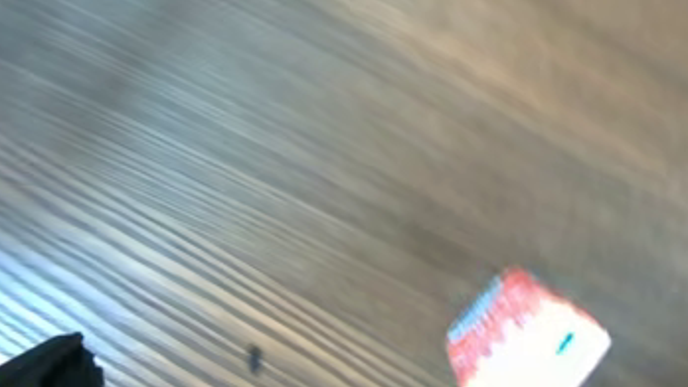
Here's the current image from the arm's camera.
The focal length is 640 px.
Along the camera's viewing axis, the surface at (62, 72) is 30cm out.
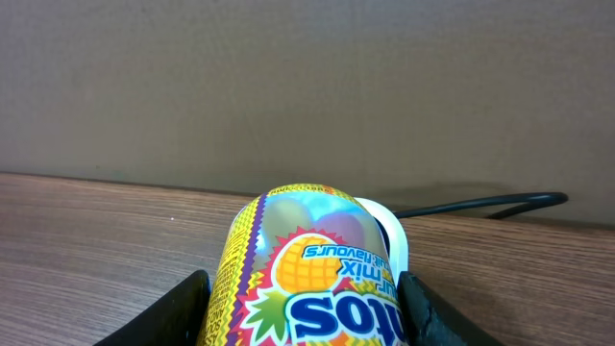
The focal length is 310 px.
Along the camera's viewing axis, the surface at (443, 148) is 21cm out.
